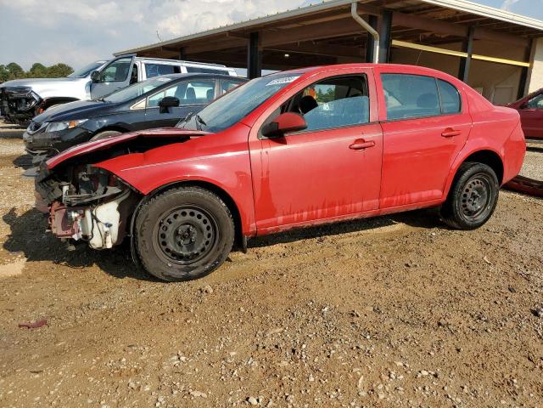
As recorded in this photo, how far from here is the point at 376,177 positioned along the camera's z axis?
12.8ft

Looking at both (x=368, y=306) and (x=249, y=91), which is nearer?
(x=368, y=306)

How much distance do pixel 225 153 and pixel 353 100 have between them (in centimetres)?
138

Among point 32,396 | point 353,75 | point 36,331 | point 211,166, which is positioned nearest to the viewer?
point 32,396

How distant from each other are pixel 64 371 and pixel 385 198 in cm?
298

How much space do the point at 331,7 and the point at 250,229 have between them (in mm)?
8510

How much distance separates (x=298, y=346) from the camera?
2553 millimetres

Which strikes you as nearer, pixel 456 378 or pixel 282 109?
pixel 456 378

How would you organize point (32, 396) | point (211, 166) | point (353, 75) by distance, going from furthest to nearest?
1. point (353, 75)
2. point (211, 166)
3. point (32, 396)

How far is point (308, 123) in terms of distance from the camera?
12.1 feet

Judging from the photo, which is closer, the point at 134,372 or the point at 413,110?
the point at 134,372

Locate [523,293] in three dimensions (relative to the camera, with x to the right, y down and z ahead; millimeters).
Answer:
(1937, 689, 3258)

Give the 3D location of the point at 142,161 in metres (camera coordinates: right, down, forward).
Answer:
(-0.98, -0.32, 3.23)

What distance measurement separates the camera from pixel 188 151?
10.9 ft

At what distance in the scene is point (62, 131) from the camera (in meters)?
6.61

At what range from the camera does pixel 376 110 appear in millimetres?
3943

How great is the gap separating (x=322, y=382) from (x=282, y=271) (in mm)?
1417

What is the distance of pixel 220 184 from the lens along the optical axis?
337 cm

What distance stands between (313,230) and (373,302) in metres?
1.59

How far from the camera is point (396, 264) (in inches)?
148

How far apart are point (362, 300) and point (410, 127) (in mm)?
1821

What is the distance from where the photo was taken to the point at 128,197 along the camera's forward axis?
333 centimetres

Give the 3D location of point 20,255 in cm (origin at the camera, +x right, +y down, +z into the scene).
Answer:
(-236, 48, 399)
